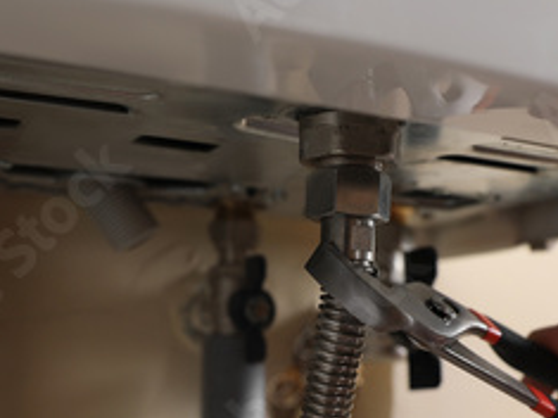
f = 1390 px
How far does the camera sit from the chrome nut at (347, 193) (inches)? About 20.6 inches
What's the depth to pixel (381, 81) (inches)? About 17.6 inches
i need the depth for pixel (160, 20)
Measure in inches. About 15.9 inches
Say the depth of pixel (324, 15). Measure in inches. About 16.6 inches
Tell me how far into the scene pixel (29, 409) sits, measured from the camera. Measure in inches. About 29.0 inches
